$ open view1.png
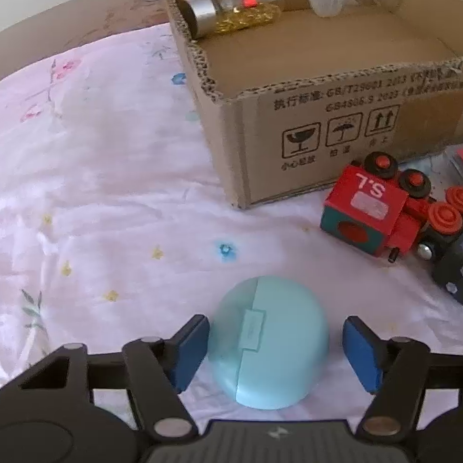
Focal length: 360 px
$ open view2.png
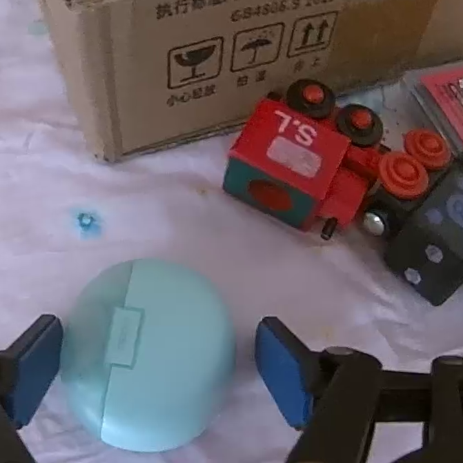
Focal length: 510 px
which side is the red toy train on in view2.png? right
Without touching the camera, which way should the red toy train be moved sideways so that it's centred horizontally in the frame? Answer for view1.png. left
